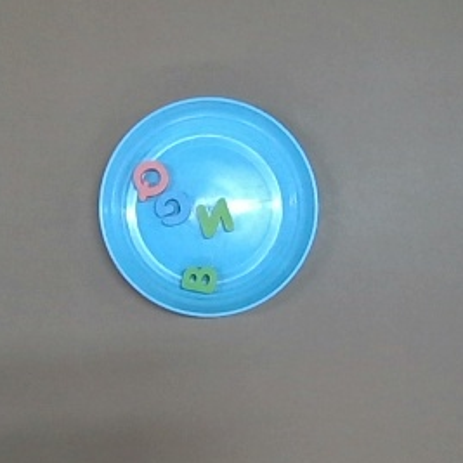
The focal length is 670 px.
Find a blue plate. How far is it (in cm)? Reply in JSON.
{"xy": [208, 195], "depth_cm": 62.4}
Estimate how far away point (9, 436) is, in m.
0.638
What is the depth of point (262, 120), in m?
0.608
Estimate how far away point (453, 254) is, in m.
0.631
